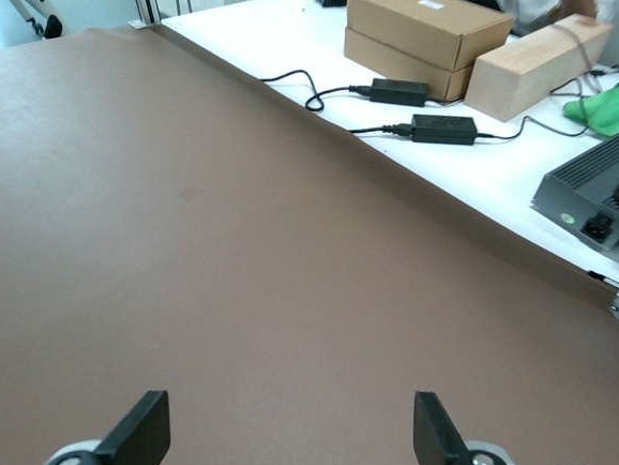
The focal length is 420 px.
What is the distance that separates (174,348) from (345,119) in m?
0.504

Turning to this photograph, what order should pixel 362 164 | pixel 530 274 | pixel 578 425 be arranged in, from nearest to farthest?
pixel 578 425
pixel 530 274
pixel 362 164

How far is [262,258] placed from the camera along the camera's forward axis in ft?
1.647

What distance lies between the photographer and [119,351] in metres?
0.412

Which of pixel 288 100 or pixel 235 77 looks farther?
pixel 235 77

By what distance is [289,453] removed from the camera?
1.136 feet

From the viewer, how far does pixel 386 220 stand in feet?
1.814

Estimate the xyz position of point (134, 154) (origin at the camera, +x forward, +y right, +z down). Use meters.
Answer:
(0.651, -0.271, -0.120)

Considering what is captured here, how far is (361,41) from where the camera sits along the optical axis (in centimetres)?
88.3

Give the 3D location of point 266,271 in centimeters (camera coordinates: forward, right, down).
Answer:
(48.8, -5.1, 4.6)

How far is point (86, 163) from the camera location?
2.076 ft

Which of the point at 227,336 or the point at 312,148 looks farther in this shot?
the point at 312,148

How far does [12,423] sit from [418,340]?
1.255ft

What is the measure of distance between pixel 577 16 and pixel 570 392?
89.0 cm

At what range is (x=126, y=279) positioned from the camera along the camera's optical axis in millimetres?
478

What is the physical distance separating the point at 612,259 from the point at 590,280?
0.076 m

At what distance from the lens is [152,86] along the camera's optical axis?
32.06 inches

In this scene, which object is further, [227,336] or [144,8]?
[144,8]

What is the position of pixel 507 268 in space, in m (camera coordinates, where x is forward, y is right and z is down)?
(0.493, 0.239, 0.043)

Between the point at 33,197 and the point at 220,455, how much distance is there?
45.0cm

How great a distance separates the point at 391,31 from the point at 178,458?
31.23 inches

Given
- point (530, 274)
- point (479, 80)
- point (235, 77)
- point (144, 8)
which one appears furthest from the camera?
point (144, 8)

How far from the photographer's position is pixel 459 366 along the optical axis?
403mm
